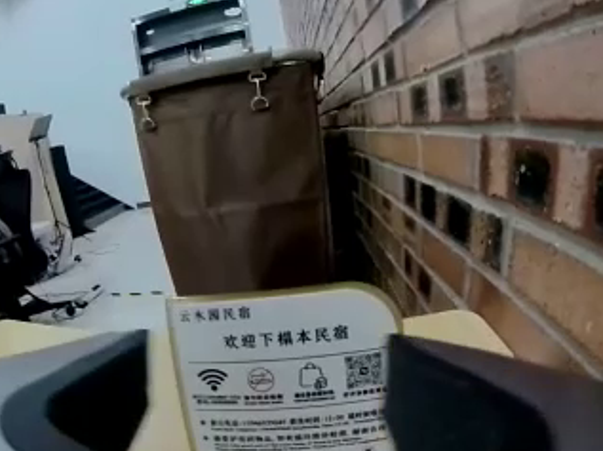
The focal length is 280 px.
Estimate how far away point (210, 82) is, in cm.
49.5
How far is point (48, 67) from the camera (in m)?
4.283
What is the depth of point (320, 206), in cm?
53.6
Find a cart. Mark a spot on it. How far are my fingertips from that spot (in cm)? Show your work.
Where the fingertips would meet: at (249, 329), depth ≈ 10.7 cm
Cart: at (229, 172), depth ≈ 52.7 cm
Forward = object depth - fingertip depth = 52.7 - 10.7 = 42.0 cm
Right of the fingertips ≈ -6.3 cm
Down from the fingertips ≈ -9.5 cm
Distance = sqrt(forward^2 + right^2 + down^2) = sqrt(42.0^2 + (-6.3)^2 + (-9.5)^2) = 43.5 cm
